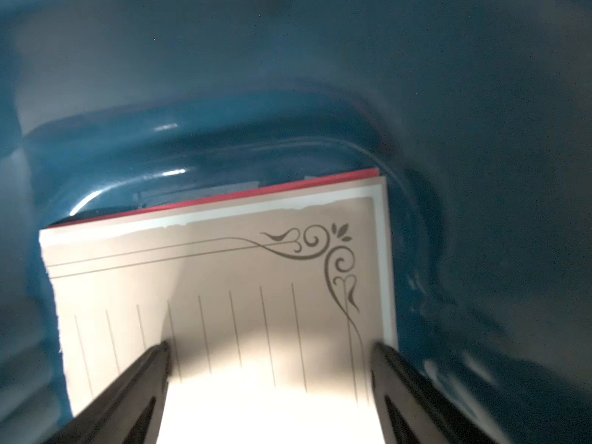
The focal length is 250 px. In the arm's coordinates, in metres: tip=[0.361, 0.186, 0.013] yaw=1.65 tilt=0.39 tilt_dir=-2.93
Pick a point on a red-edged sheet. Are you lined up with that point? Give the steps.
Red-edged sheet: at (261, 229)
Going straight down, the gripper lands at: (273, 359)
Offset right in the picture: about -0.004 m
Offset up in the picture: about 0.046 m
Picture right, in the arm's axes = (cos(yaw), sin(yaw)) = (cos(1.65), sin(1.65)) = (-0.079, 0.997)
Picture up, in the arm's axes = (-sin(yaw), cos(yaw)) = (-0.997, -0.079)
Move = offset right * picture right + offset up * picture up = -0.004 * (-0.079, 0.997) + 0.046 * (-0.997, -0.079) = (-0.046, -0.008) m
New position = tip + move = (0.361, 0.186) + (-0.046, -0.008) = (0.315, 0.178) m
Distance to move = sqrt((-0.046)^2 + (-0.008)^2) = 0.047 m
Lined up (within 0.02 m)? 0.047 >= 0.02, so no
